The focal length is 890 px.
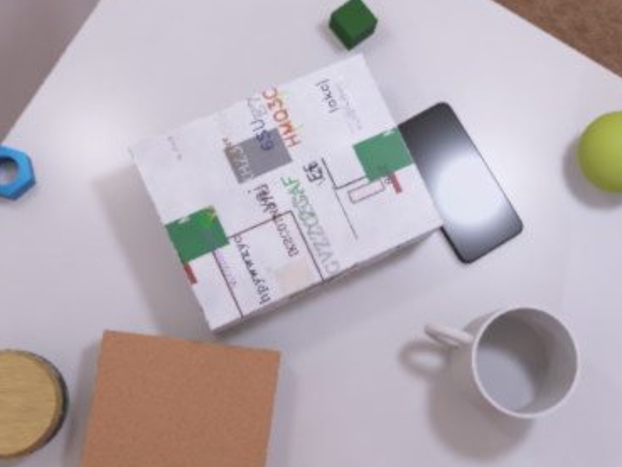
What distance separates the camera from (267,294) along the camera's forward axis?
2.346 ft

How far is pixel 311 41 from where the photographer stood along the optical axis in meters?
0.821

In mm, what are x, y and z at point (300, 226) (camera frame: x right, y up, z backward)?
(-7, 5, -726)

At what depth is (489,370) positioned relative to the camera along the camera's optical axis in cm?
77.4

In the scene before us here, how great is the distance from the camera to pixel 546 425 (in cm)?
77.2

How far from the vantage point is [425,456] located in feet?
2.500

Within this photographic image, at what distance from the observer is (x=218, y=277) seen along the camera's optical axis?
2.347ft

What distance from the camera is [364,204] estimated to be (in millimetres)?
732

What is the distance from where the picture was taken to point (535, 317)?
0.747m

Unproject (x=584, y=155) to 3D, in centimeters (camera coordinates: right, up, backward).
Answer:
(24.3, 6.9, -77.4)

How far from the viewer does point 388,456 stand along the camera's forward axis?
29.94 inches

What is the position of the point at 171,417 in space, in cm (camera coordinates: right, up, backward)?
(-11.0, -14.6, -72.0)
